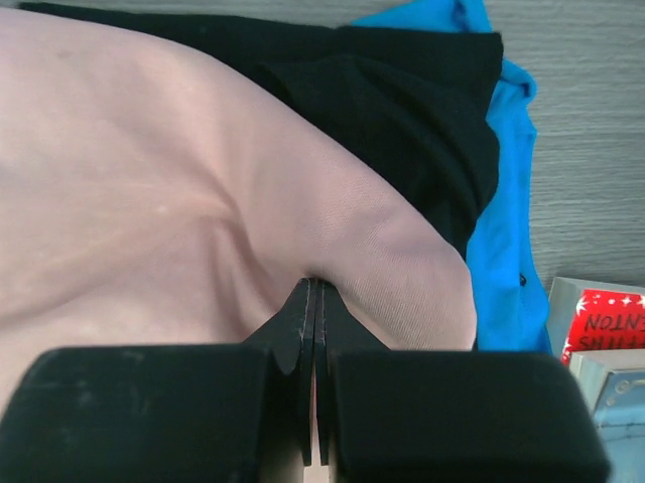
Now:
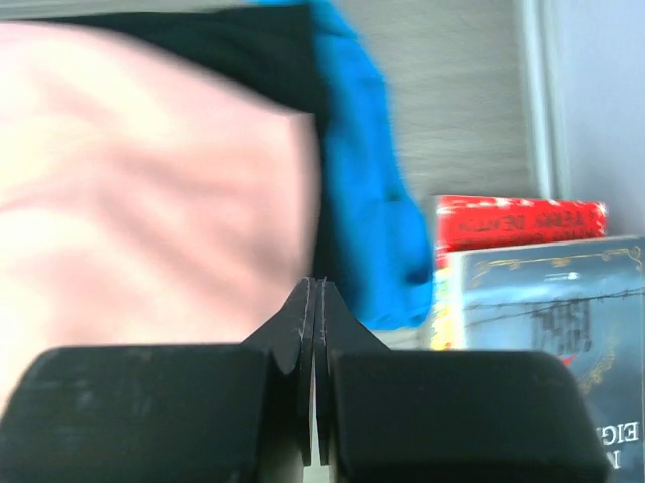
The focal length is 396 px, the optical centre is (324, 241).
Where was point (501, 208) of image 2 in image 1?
[643, 307]
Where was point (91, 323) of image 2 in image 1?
hidden
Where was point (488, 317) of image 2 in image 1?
[613, 436]
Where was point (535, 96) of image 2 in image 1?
out of view
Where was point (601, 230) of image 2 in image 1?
out of view
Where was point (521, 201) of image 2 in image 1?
out of view
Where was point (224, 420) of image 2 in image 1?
on the gripper
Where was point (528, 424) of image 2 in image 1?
on the gripper
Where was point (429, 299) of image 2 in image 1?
hidden
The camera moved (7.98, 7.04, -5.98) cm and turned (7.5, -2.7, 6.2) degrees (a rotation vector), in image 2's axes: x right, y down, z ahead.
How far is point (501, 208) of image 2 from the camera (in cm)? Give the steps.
In image 1: (643, 307)
Lens distortion: small
With the camera's turn undone = (643, 307) rotated by (-7.5, 2.7, -6.2) degrees = (693, 327)
Parallax in x = 693 - 501 = 192 px
Pixels from centre = 693 - 324 = 369 px
Depth = (focal length * move right - pixels from centre * move ahead) / parallax = (396 * 7.98 - 369 * (-5.98)) / 192 = (3160.08 - (-2206.62)) / 192 = 5366.7 / 192 = 28.0 cm
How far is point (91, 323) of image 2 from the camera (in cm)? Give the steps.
In image 1: hidden, so can't triangulate
Estimated depth ~ 20.3 cm
